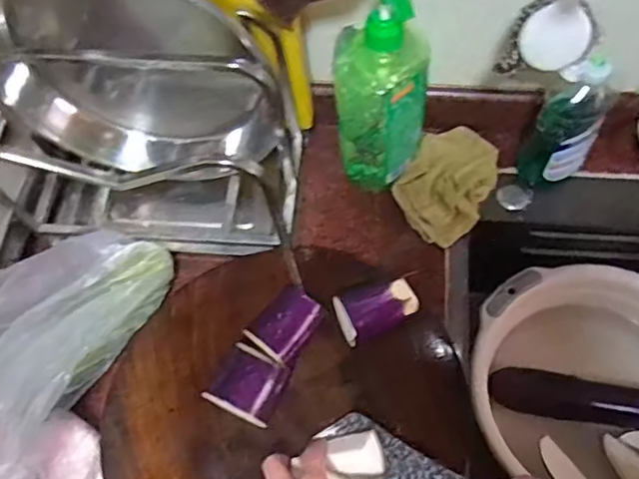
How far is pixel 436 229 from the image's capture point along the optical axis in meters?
0.662

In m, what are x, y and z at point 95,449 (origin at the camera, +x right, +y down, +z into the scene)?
(-0.209, 0.197, 0.555)

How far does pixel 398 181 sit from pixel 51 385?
1.369 ft

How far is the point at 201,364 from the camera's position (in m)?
0.583

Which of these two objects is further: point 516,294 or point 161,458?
point 516,294

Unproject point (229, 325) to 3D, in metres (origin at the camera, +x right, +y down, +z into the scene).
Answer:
(-0.092, 0.089, 0.603)

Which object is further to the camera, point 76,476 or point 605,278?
point 605,278

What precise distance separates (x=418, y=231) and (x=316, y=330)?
0.571 feet

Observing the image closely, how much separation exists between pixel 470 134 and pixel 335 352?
1.044 ft

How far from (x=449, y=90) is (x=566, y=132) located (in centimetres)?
13.7

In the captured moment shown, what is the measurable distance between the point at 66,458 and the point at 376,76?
0.458m

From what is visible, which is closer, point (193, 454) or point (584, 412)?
point (193, 454)

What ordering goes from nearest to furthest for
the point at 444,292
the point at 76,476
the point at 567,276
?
the point at 76,476, the point at 444,292, the point at 567,276

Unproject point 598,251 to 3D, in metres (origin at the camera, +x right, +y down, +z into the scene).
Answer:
(0.334, 0.015, 0.688)

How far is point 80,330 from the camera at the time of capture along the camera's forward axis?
52.3 centimetres

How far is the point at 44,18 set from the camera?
0.765 meters

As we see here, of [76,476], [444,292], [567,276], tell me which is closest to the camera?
[76,476]

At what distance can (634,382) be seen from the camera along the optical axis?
0.749 metres

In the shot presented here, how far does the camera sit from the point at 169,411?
1.858ft

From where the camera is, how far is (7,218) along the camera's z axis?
0.634 metres

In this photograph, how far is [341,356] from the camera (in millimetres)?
581

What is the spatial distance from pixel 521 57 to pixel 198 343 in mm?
410

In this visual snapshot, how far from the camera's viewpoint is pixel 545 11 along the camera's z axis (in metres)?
0.491
